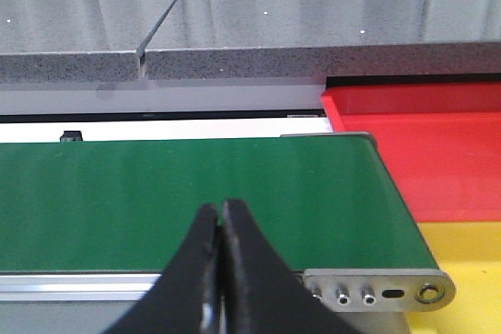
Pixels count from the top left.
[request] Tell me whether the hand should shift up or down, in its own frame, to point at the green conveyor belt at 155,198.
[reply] It's down.
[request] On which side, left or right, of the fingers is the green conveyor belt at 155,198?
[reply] Left.
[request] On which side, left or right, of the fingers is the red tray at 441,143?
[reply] Right.
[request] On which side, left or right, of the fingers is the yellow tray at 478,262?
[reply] Right.
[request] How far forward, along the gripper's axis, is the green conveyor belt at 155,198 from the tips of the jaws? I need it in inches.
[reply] The green conveyor belt at 155,198 is 7.0 in ahead.
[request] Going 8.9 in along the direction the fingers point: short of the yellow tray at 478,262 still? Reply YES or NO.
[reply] NO
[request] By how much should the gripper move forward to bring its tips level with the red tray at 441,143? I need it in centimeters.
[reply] The red tray at 441,143 is 35.6 cm ahead.
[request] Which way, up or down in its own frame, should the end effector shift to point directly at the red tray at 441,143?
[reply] Shift down.
